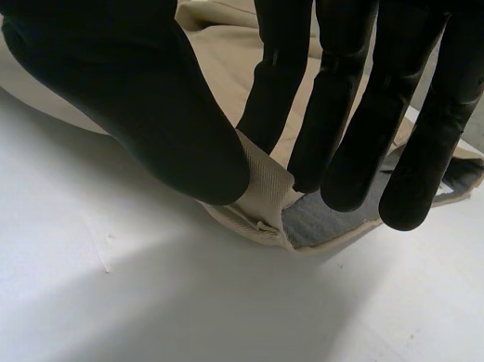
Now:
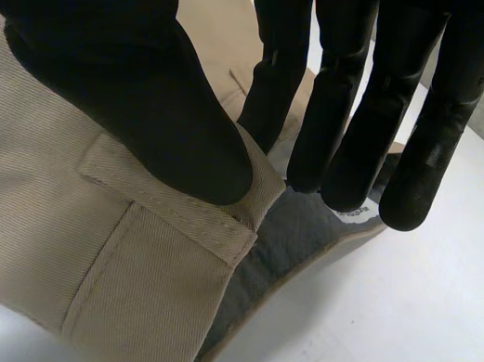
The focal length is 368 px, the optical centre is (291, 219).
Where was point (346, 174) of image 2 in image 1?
moved
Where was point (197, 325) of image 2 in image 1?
moved
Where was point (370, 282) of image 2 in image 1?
[418, 293]
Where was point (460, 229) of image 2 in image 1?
out of view
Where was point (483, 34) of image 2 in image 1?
on the gripper
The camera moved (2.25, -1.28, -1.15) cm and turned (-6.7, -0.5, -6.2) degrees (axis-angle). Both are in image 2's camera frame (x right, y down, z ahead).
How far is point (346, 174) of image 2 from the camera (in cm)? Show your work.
Match in image 1: it moved, so can't triangulate
Depth by eye ~ 12.2 cm
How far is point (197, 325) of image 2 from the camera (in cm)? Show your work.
Match in image 1: it moved, so can't triangulate
Depth by eye ~ 12.1 cm
